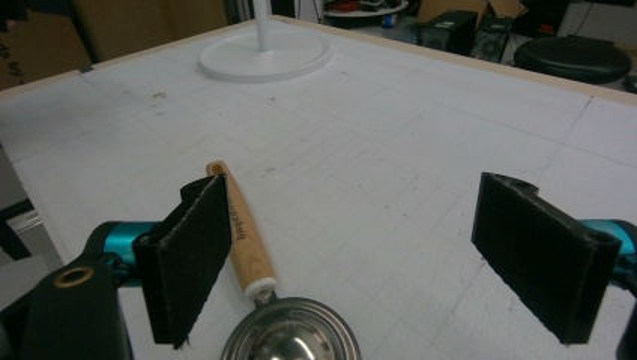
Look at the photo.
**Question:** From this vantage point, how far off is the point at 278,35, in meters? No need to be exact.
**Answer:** 0.58 m.

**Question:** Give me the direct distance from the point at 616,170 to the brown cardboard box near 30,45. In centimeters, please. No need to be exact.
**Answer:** 196 cm.

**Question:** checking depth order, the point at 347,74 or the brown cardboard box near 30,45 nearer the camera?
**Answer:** The point at 347,74.

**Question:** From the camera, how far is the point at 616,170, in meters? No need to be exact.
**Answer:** 0.28 m.

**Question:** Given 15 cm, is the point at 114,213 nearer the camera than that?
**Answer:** No.

